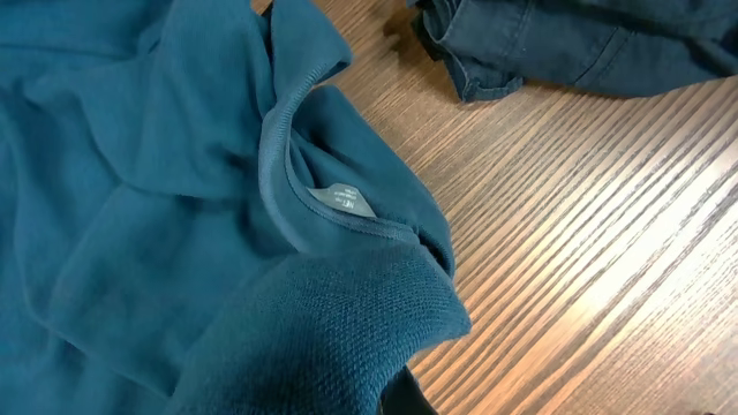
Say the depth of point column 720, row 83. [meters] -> 0.265
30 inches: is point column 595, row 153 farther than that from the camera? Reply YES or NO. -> NO
